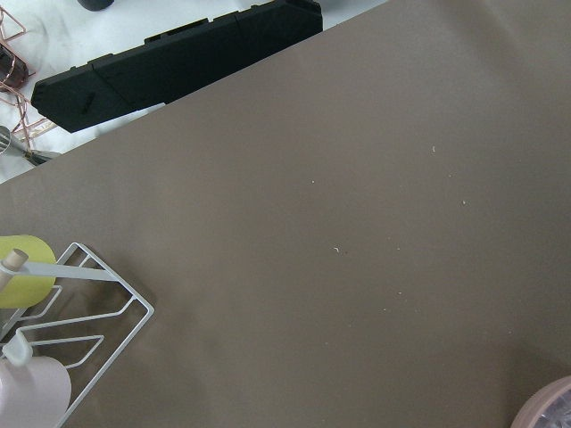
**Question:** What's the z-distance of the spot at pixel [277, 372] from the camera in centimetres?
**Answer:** 45.9 cm

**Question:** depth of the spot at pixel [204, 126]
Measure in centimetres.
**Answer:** 52.6 cm

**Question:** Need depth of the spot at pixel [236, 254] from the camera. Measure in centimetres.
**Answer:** 49.0 cm

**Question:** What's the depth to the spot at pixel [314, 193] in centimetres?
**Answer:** 49.4 cm

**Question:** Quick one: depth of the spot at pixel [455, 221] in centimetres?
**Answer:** 47.1 cm

